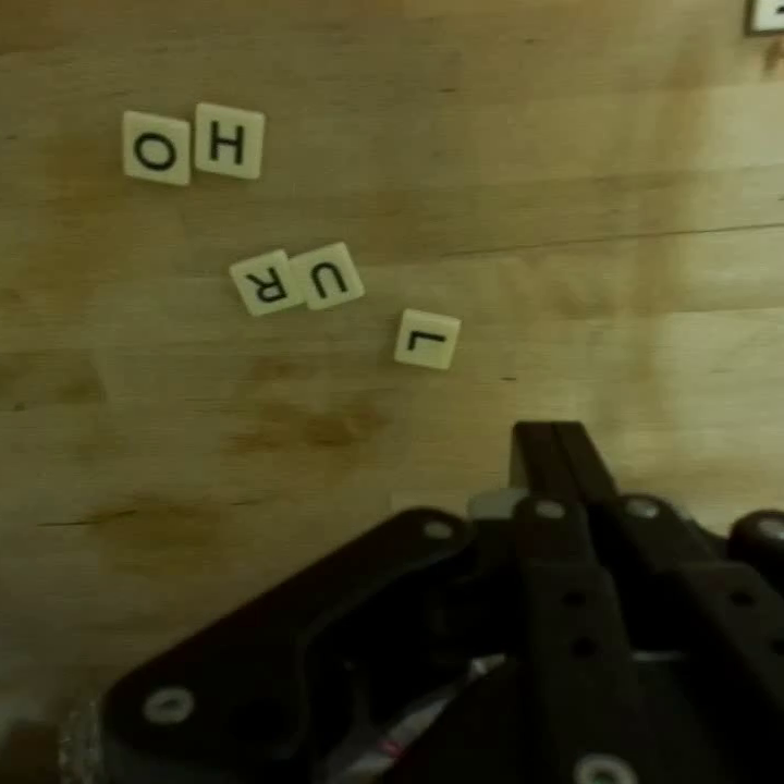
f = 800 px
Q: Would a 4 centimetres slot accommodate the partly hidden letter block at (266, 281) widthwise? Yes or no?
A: yes
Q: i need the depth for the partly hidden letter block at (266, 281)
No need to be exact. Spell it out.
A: twenty-five centimetres
